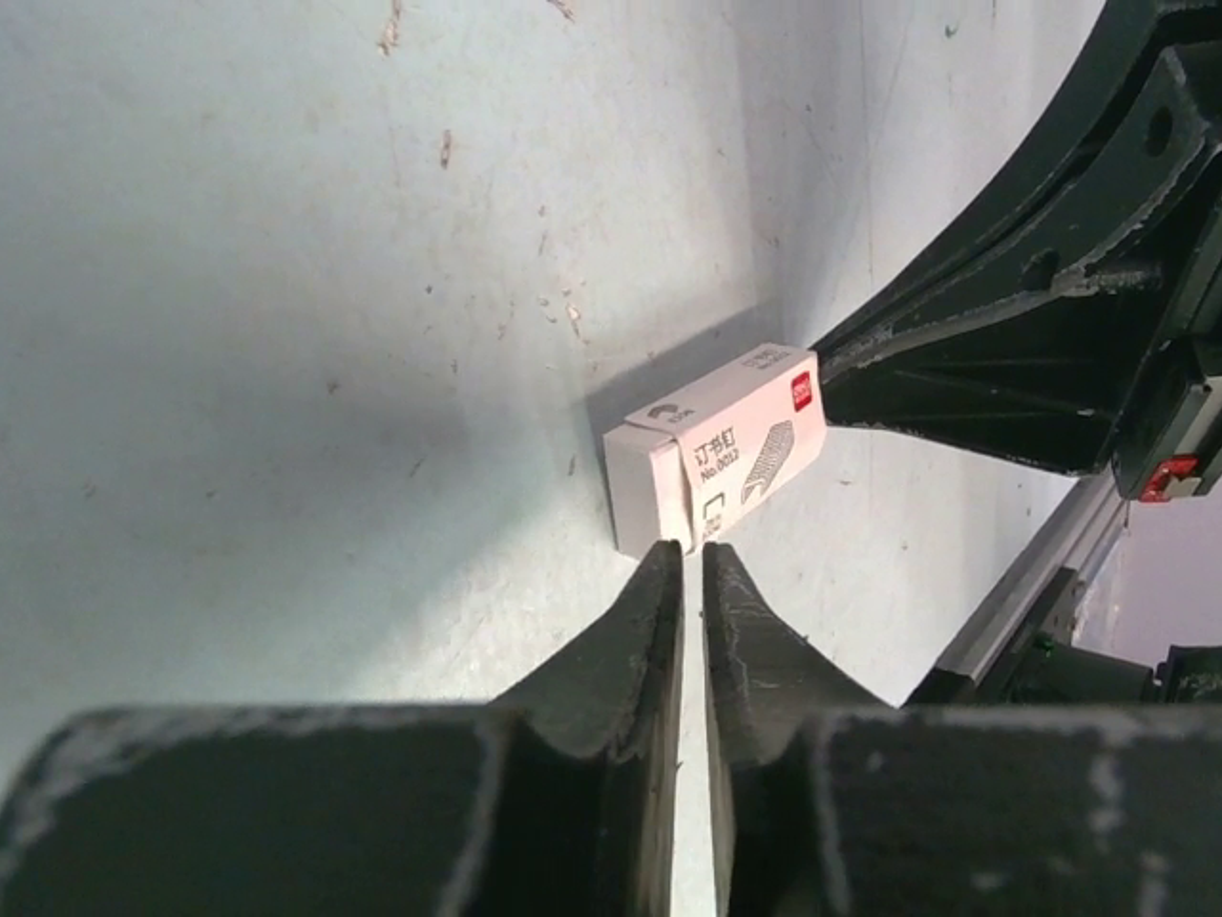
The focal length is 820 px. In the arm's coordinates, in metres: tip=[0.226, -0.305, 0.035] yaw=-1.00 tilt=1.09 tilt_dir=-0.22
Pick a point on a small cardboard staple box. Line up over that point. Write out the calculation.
Small cardboard staple box: pixel (709, 449)
Spot straight below the gripper: (571, 531)
Gap right in the image ≈ 0.024 m
Gap up in the image ≈ 0.015 m
Image right, in the arm's axes = (cos(yaw), sin(yaw)) = (cos(-1.00), sin(-1.00)) = (0.540, -0.841)
Image up, in the arm's axes = (-sin(yaw), cos(yaw)) = (0.841, 0.540)
Move = gap right · image right + gap up · image up = 0.024 · (0.540, -0.841) + 0.015 · (0.841, 0.540) = (0.026, -0.012) m
New position = tip + move = (0.226, -0.305) + (0.026, -0.012) = (0.252, -0.317) m
Length of the move = √(0.026² + (-0.012)²) = 0.029 m
Lined up to begin with (within 0.02 m)? 0.029 ≥ 0.02, so no
